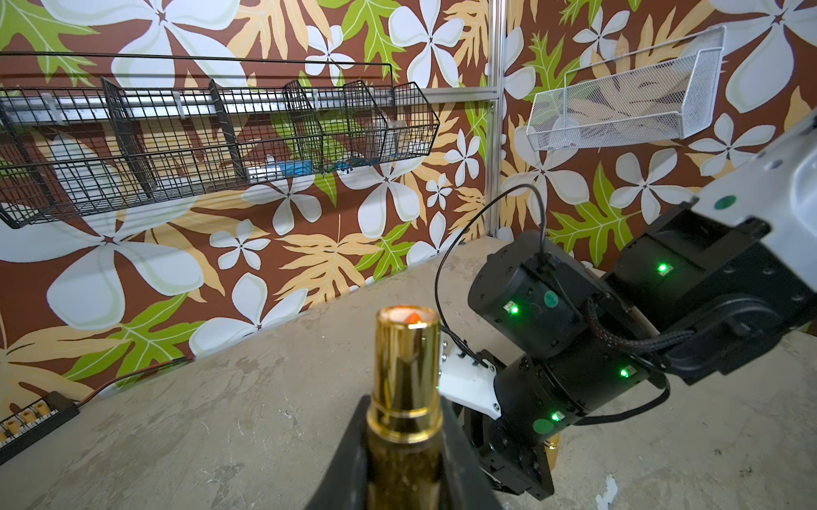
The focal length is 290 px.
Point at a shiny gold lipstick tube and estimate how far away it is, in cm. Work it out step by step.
Location: (404, 417)
Endpoints: (369, 407), (440, 407)
Size in pixels = 440 - 369 = 71 px
Real size ≈ 1.7 cm
Depth = focal length × real size / size in pixels = 290 × 1.7 / 71 = 6.9 cm
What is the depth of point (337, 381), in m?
0.44
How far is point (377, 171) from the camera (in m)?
0.68
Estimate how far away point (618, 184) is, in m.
0.64
